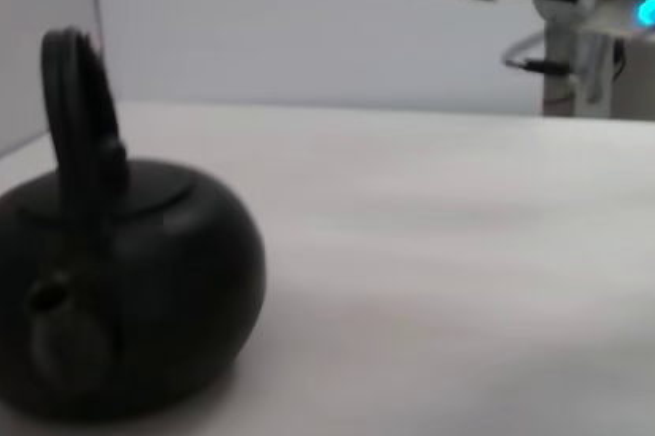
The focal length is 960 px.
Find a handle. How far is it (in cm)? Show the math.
Location: (76, 91)
Opposite edges: (69, 28), (101, 224)
Span in the image = √((101 - 69)² + (224 - 28)²) = 199 px
True span ≈ 8.3 cm
Distance = focal length × true span / span in the image = 960 × 8.3 / 199 = 40.0 cm
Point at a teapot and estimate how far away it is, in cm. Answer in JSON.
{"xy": [105, 292], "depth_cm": 37.5}
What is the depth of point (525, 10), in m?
0.824
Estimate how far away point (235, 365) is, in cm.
45.0
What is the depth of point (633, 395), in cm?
42.2
